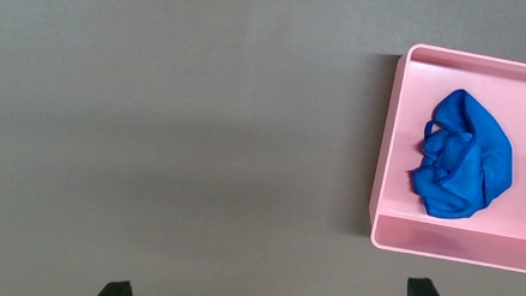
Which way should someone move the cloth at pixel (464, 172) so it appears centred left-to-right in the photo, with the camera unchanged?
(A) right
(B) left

(B)

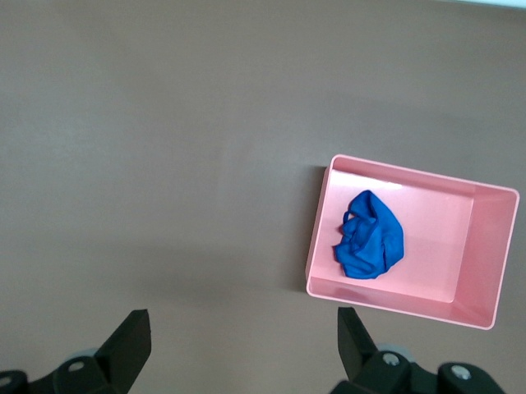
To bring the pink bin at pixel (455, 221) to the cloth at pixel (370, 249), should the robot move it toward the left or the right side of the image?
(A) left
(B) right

(A)

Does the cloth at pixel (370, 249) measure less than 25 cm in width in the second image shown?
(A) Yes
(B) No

(A)

